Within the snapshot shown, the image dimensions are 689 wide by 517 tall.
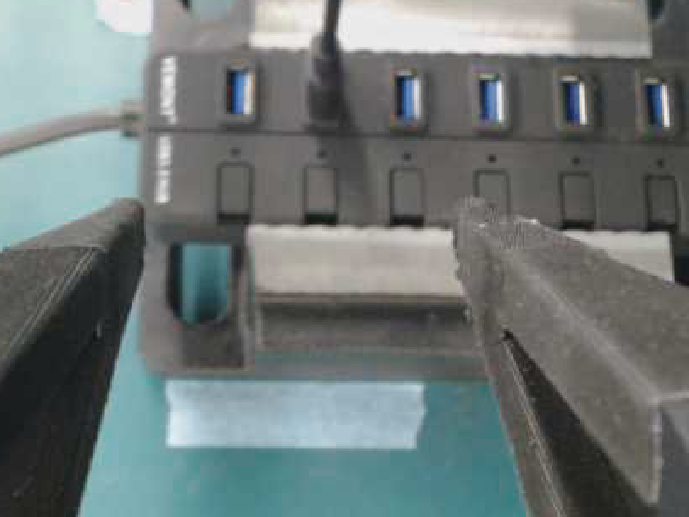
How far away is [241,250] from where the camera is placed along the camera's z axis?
297 millimetres

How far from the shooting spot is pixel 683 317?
0.104 m

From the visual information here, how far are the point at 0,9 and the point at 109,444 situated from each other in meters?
0.138

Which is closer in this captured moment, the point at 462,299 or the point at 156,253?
the point at 462,299

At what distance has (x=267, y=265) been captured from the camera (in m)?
0.259

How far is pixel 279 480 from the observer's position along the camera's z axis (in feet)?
0.988

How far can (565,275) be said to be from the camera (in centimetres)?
11.9

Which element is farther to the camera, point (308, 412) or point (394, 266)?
point (308, 412)

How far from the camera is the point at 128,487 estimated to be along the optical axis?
29.7 centimetres

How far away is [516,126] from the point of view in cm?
27.3

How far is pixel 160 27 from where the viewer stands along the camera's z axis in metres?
0.322

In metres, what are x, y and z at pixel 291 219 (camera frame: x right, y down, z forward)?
(-0.013, -0.009, 0.262)

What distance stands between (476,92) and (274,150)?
0.170 ft

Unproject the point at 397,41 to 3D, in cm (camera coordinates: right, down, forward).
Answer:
(1.3, -5.5, 27.8)

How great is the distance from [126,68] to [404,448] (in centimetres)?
13.9

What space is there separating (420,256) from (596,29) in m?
0.076

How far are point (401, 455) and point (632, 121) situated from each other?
4.26 inches

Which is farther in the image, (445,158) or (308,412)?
(308,412)

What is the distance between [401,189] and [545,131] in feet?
0.128

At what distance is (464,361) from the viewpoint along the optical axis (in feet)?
0.902

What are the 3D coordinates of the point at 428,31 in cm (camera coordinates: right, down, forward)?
(2.1, -5.7, 27.9)
